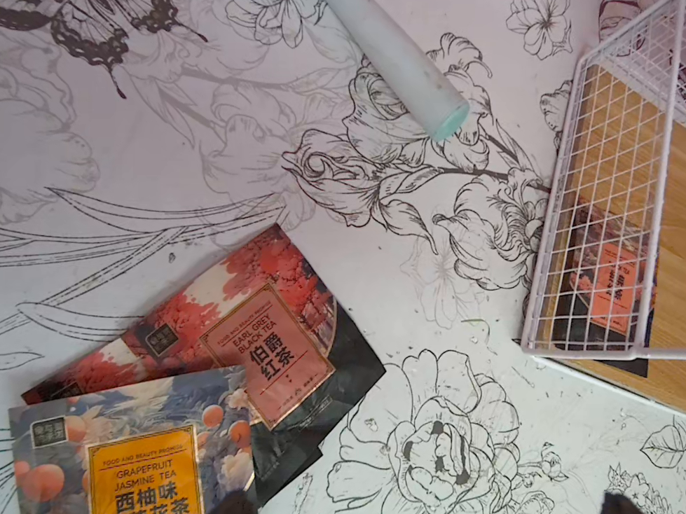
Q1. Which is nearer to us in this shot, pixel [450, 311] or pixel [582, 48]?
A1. Pixel [450, 311].

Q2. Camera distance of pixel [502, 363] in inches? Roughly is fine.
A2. 10 in.

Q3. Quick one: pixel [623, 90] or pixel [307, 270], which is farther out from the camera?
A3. Pixel [623, 90].

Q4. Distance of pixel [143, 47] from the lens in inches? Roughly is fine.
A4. 9 in.

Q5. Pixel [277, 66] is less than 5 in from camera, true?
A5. No.

